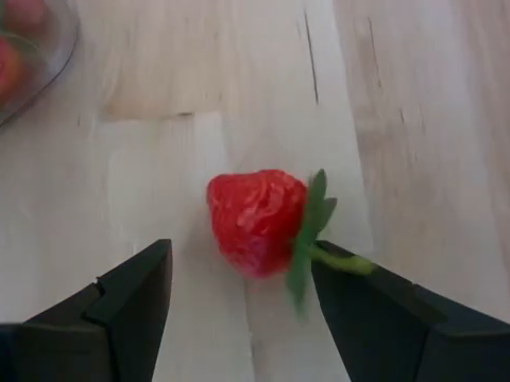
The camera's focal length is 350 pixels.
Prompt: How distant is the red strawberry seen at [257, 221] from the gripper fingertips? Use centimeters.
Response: 1.7

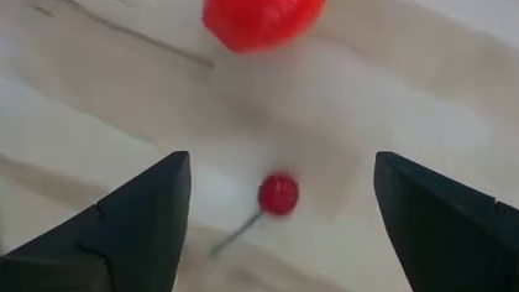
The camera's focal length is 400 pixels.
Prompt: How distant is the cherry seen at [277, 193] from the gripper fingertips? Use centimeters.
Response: 10.7

